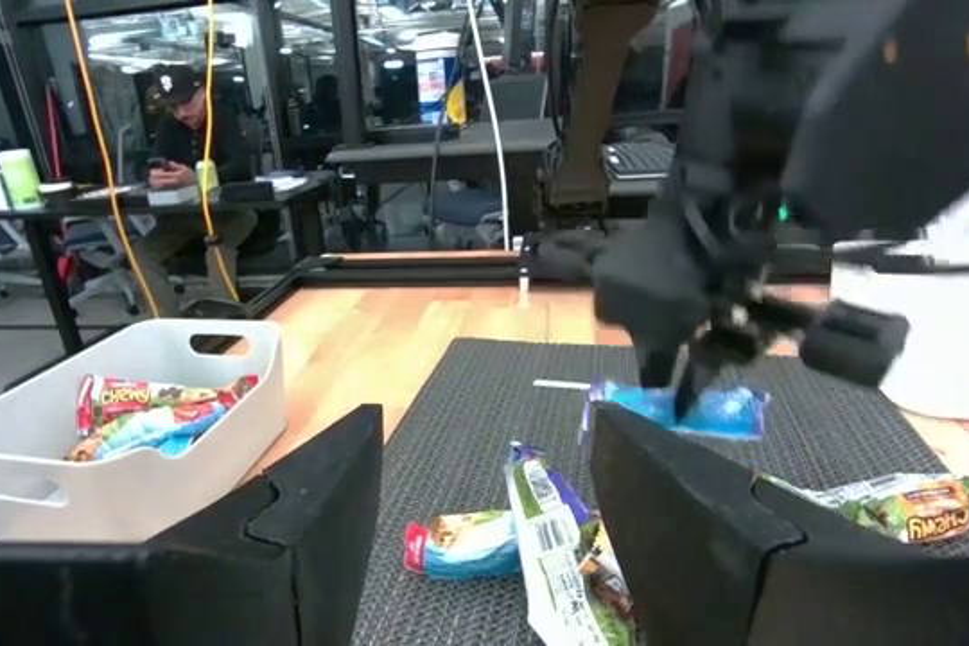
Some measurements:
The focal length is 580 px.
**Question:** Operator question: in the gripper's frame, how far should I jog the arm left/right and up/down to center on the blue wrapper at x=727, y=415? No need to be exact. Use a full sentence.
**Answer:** The alignment correction needed for the blue wrapper at x=727, y=415 in the gripper frame is 0.16 meters to the right and 0.10 meters down.

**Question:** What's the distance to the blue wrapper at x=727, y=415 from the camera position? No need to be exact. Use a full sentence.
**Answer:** The image puts the blue wrapper at x=727, y=415 at a depth of 0.33 meters.

